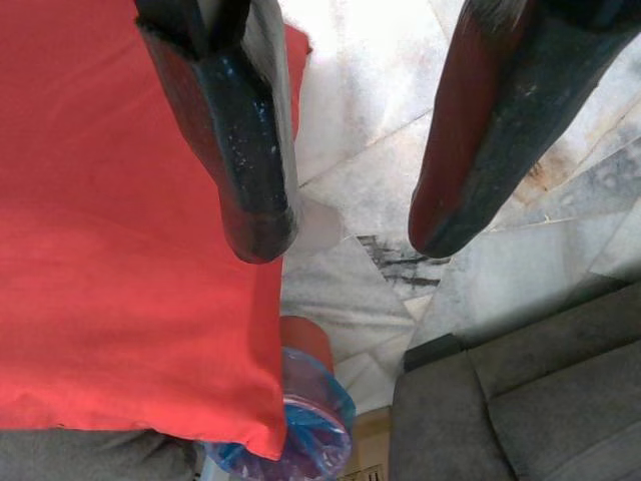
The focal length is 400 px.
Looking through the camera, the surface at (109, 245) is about 0.27 meters away.
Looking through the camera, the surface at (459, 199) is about 0.07 meters away.
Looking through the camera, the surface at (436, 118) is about 0.08 meters away.
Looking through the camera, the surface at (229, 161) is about 0.06 meters away.
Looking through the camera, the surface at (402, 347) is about 0.95 meters away.
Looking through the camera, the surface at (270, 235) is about 0.09 meters away.
